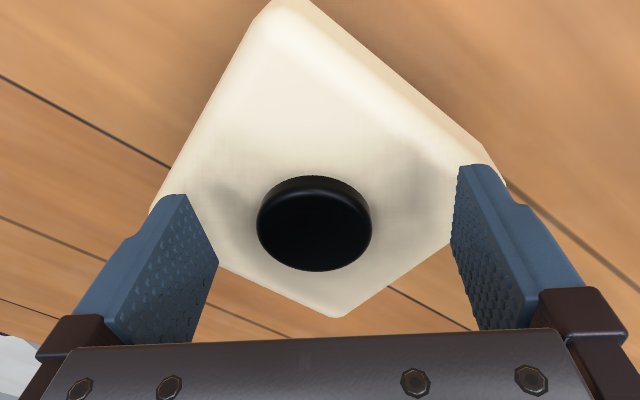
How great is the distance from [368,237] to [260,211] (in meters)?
0.05

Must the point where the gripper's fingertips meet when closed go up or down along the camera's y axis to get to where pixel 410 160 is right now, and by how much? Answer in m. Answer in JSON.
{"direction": "up", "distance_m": 0.023}

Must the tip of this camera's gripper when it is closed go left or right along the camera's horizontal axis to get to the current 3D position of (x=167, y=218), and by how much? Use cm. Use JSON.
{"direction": "left", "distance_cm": 5.2}

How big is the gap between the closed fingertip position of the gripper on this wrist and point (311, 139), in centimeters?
3.1

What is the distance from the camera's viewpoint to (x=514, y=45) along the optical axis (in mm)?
177

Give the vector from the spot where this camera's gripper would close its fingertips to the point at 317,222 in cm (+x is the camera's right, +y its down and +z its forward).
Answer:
(-0.2, 0.2, 1.4)

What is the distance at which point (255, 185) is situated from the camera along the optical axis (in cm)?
14.7

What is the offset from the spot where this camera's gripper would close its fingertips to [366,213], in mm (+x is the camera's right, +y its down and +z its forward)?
(18, -2, 13)

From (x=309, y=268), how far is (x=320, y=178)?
0.156 ft

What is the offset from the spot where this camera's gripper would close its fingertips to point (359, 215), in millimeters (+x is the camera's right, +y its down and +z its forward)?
(15, -1, 11)

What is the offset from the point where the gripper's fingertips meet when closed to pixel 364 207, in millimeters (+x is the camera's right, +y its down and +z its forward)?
(17, -4, 13)

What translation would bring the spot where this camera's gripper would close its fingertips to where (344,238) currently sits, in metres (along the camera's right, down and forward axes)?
(0.009, 0.009, 0.020)

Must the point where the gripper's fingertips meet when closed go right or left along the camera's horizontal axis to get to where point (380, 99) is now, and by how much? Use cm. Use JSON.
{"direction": "right", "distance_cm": 2.1}

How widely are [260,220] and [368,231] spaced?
46mm

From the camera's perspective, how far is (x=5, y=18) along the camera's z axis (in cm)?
18.1

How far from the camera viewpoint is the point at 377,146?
0.13 meters

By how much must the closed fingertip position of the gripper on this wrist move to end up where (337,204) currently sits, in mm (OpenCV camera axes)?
(6, -6, 8)

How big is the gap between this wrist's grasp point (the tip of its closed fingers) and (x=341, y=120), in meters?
0.04

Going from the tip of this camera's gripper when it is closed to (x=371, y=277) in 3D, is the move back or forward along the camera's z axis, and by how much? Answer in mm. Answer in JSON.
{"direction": "forward", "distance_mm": 51}

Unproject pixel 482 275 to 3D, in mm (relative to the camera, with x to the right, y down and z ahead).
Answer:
(46, 22, 99)
